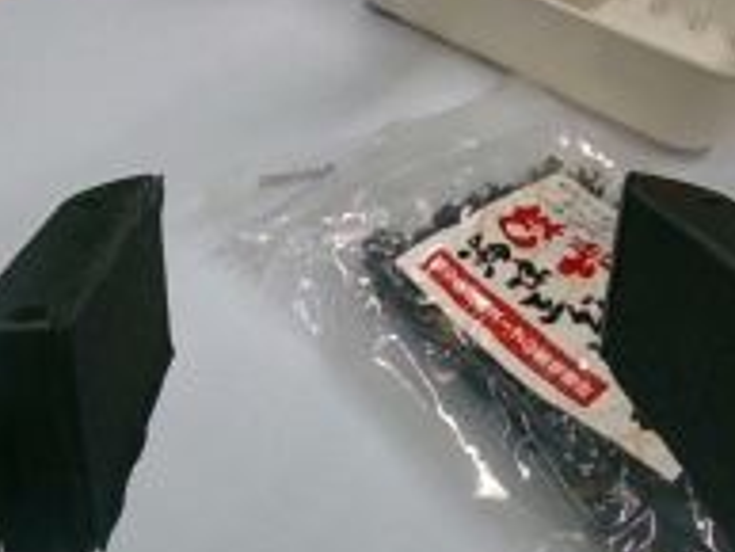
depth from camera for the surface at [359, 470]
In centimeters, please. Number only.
26.4

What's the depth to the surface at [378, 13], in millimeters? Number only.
469

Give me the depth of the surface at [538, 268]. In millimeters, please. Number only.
310

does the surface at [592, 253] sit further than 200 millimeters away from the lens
yes

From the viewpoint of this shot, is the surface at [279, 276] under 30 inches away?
yes

